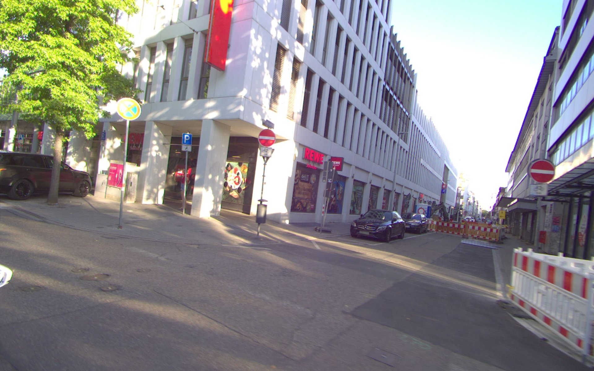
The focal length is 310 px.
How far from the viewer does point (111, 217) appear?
1007 centimetres

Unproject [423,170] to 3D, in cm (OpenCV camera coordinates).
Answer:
(1777, -312, 4314)

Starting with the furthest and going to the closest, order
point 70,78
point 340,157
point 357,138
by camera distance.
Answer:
point 357,138
point 340,157
point 70,78

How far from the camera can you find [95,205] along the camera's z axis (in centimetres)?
1238

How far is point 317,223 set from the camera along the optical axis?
17660 mm

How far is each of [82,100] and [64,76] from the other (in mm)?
865

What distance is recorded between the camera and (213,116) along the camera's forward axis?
1209 cm

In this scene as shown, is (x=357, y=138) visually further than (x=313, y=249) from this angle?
Yes

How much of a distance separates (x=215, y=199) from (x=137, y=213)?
2920 mm

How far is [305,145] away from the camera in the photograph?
1546cm

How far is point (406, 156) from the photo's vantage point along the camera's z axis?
110 feet

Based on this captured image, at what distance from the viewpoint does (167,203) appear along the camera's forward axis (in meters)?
15.8

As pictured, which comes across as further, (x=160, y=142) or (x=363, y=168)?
(x=363, y=168)

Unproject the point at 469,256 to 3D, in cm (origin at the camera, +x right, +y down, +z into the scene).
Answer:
(740, 260, 1319)

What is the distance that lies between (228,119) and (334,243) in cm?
603

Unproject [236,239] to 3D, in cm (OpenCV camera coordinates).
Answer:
(-189, 134, 935)

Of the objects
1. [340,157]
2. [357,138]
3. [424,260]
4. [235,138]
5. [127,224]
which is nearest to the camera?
[127,224]

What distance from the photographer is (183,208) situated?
13.8m

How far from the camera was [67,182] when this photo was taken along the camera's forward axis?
1319 centimetres

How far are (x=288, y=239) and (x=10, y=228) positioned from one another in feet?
24.2

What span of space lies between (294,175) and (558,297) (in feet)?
36.6

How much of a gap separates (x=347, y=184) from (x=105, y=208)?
14152 mm

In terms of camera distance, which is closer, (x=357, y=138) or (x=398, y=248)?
(x=398, y=248)
